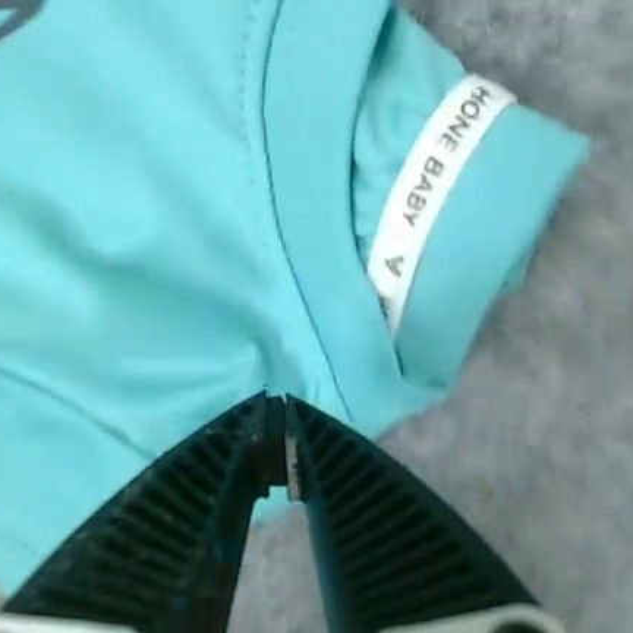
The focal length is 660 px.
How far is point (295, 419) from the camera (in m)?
0.126
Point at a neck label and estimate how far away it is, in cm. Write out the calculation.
Position in the image: (427, 176)
Endpoints: (378, 294), (486, 80)
Size in pixels = sqrt((486 - 378)**2 + (294 - 80)**2) = 240 px
True size ~ 4.9 cm
Distance from the camera = focal length * true size / size in pixels = 660 * 4.9 / 240 = 13.5 cm
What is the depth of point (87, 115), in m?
0.149
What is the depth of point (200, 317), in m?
0.166
